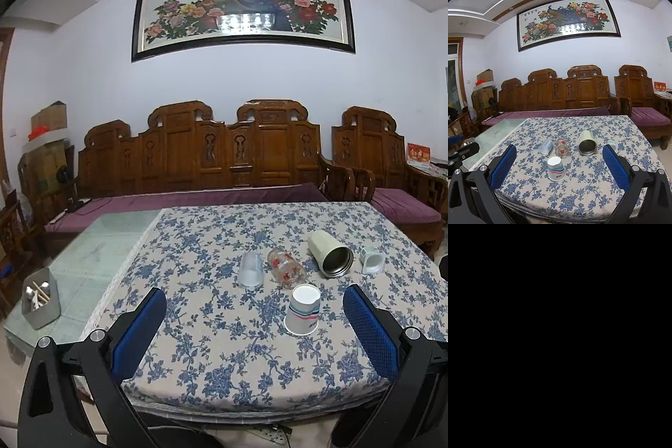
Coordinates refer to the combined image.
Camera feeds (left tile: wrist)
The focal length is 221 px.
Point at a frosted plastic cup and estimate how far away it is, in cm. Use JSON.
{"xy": [251, 270], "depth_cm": 49.2}
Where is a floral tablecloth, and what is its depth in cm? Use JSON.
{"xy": [219, 358], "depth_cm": 34.2}
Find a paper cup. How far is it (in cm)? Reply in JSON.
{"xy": [303, 310], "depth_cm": 35.9}
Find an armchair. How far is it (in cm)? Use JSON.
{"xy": [392, 182], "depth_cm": 156.6}
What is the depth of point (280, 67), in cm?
132.7
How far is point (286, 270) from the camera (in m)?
0.477
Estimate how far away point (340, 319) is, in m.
0.408
